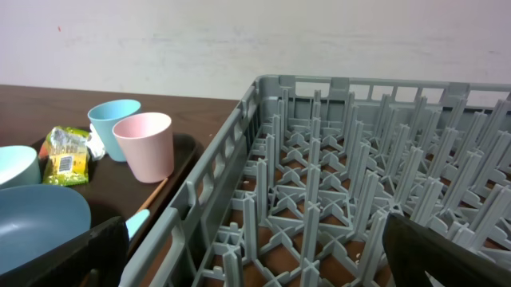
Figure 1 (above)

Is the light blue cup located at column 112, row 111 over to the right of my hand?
no
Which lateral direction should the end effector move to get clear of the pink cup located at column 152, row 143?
right
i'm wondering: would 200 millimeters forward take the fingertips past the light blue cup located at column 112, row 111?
no
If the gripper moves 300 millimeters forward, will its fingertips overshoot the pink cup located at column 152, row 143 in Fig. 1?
yes
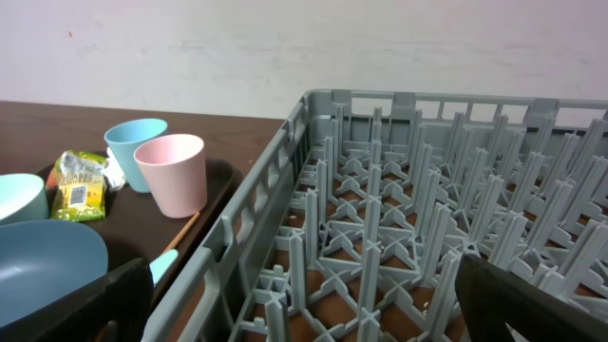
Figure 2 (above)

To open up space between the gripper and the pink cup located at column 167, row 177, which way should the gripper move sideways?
right
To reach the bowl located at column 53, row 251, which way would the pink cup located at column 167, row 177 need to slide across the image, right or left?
left
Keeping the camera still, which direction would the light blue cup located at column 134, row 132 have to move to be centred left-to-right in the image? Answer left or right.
right
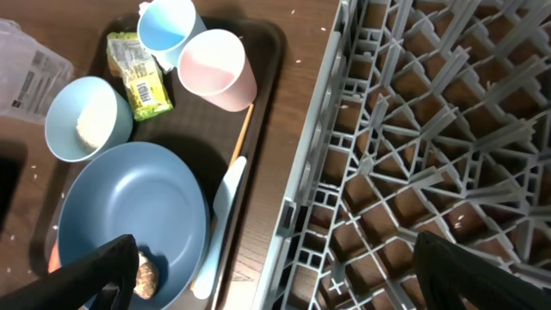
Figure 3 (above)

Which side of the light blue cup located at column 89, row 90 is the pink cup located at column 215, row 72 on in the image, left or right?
right
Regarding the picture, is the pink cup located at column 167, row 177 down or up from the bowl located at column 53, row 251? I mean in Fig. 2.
up
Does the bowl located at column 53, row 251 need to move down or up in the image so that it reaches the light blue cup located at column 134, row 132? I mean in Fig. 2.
up
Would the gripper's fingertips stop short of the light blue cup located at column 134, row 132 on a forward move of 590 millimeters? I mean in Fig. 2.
no
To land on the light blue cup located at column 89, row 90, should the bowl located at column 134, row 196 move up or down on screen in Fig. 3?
up
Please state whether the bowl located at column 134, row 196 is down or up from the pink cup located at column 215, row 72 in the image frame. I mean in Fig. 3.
down
